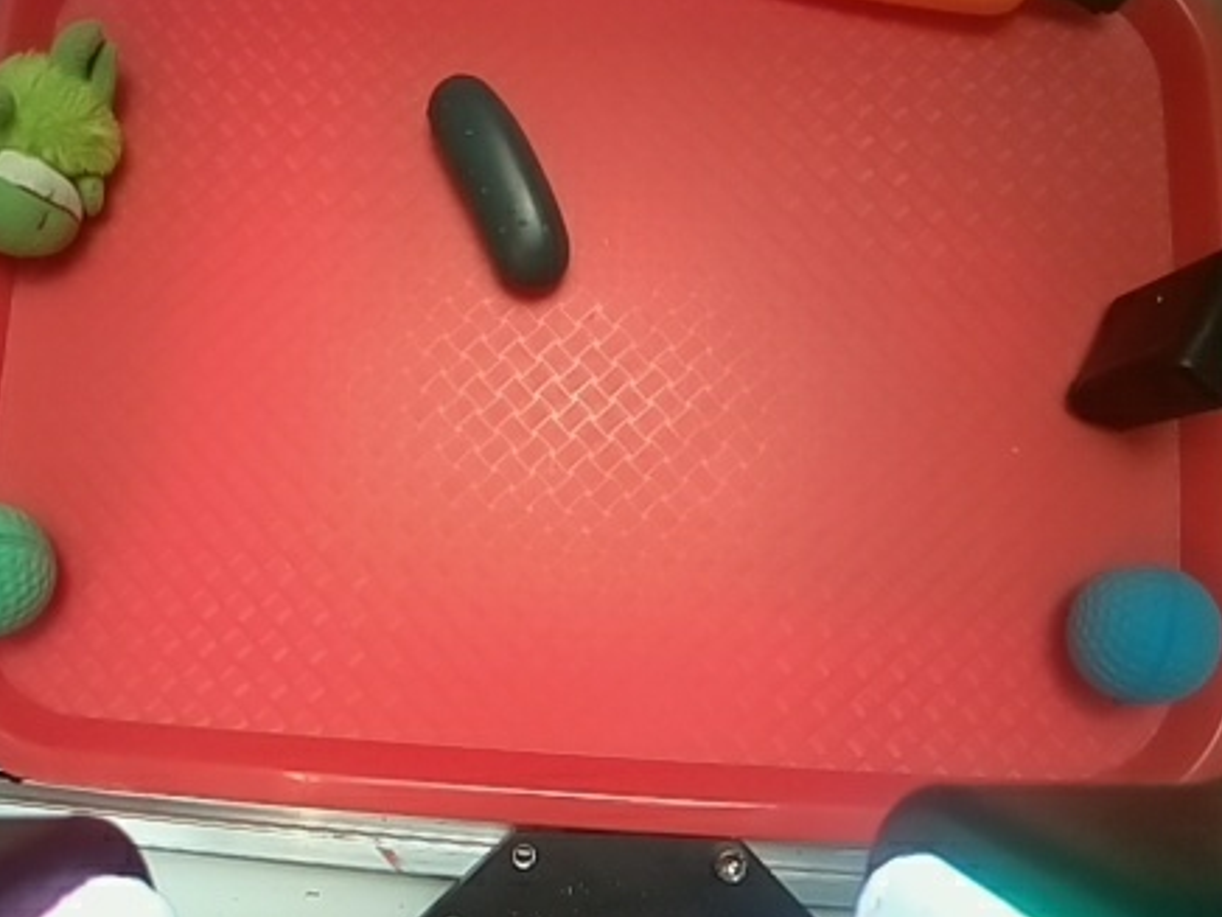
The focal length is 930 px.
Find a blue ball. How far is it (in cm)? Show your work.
Position in the image: (1142, 626)
Endpoints: (1146, 567), (1146, 702)
Size in pixels = 702 - 567 = 135 px
Physical size: about 3.8 cm
Depth = focal length * physical size / size in pixels = 930 * 3.8 / 135 = 26.2 cm
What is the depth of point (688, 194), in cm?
29.9
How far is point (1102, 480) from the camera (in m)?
0.285
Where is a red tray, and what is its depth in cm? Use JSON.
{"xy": [707, 542], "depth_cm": 28.8}
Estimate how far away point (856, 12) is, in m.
0.304
